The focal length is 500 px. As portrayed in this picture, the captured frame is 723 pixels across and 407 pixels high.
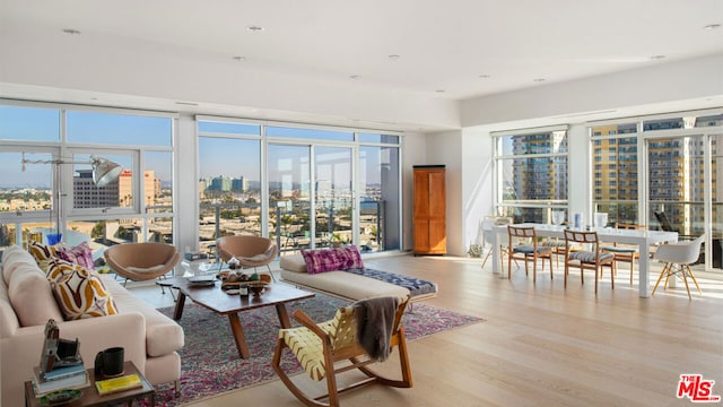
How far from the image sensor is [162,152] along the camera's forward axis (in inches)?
292

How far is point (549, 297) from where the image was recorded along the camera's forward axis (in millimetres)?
6254

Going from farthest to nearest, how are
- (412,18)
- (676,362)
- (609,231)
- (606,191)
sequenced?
(606,191) → (609,231) → (412,18) → (676,362)

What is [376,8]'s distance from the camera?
15.4ft

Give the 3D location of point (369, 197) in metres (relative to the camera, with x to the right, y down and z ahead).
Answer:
(0.17, -0.13, 10.17)

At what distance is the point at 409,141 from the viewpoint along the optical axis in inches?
415

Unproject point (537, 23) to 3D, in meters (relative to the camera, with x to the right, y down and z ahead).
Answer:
(1.79, -1.84, 5.12)

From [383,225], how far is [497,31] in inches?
223

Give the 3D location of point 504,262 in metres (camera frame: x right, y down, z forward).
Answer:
(2.59, 1.07, 9.08)

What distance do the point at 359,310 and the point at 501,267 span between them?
5647 millimetres

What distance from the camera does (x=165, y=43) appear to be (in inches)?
229

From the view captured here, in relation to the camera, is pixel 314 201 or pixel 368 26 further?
pixel 314 201

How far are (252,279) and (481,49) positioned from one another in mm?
3821

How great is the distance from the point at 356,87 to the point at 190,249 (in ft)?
12.0

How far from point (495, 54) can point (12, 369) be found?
5799 mm

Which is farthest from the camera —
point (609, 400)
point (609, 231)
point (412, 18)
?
point (609, 231)

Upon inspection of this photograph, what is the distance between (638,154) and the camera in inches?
328

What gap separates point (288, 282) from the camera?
609 centimetres

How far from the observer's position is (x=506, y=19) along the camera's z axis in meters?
5.01

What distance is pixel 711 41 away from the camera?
5832mm

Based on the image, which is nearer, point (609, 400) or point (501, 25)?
point (609, 400)

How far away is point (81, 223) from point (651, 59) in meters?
7.99

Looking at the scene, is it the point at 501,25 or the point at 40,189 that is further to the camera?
the point at 40,189
